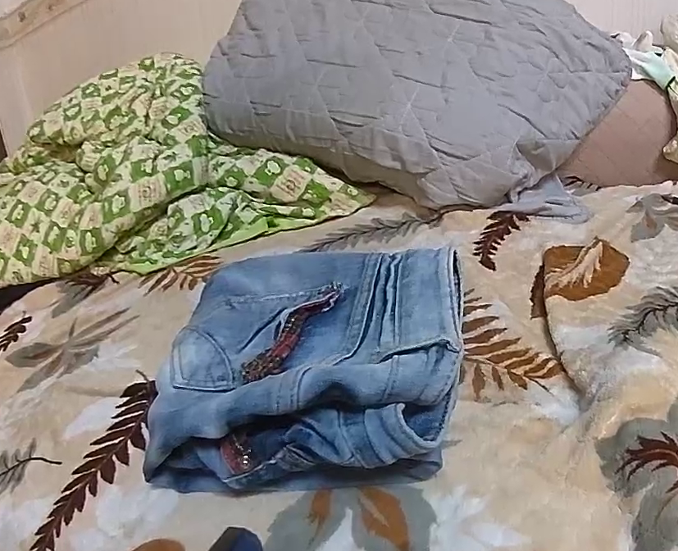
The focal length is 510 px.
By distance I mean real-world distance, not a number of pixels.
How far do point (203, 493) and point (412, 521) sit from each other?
0.484ft

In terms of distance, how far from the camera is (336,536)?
0.887ft

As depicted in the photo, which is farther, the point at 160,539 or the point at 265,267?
the point at 265,267

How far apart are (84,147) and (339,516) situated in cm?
74.3

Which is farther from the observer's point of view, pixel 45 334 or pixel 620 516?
pixel 45 334

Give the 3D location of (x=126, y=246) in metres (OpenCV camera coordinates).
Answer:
(-0.301, -0.053, 0.669)

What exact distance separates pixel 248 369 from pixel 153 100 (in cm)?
60.4

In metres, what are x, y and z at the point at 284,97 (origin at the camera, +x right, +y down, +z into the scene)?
(-0.085, -0.248, 0.672)

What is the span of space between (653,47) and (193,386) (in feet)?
2.725

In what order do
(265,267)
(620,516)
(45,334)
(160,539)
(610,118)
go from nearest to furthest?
(620,516) < (160,539) < (265,267) < (45,334) < (610,118)

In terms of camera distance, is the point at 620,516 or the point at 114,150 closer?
the point at 620,516

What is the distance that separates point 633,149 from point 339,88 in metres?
0.432

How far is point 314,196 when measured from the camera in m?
0.678

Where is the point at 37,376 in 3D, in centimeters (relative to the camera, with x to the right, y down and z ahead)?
(-35.0, 8.9, 49.4)

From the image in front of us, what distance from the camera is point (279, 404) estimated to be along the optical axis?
27.9 cm

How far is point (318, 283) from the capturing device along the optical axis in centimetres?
41.1

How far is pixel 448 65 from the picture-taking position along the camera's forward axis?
1.993 feet

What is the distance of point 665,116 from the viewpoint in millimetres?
625

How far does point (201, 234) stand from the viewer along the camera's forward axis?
0.653 metres

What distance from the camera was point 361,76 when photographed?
0.636 meters

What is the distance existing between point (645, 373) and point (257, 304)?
297 mm

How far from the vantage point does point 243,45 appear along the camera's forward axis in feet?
2.466

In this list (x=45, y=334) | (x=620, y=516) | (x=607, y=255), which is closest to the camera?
(x=620, y=516)
